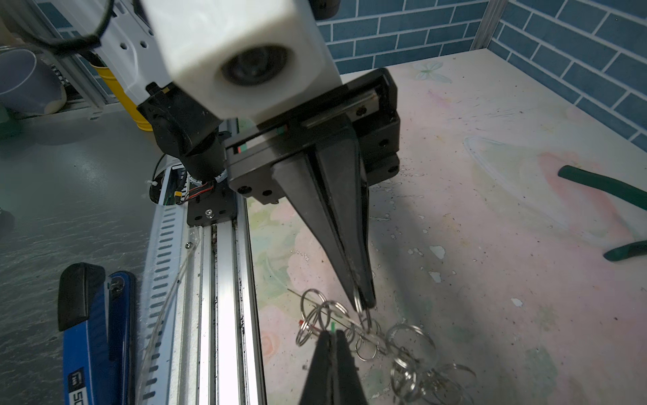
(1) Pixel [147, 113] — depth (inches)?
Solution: 10.6 inches.
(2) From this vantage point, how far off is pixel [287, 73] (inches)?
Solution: 2.5 inches.
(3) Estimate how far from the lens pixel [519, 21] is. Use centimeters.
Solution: 59.3 centimeters.
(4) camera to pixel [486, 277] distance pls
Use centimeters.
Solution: 29.5 centimeters.
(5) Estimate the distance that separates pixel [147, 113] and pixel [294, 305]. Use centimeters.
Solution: 27.6 centimeters.
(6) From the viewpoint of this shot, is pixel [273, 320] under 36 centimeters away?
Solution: Yes.
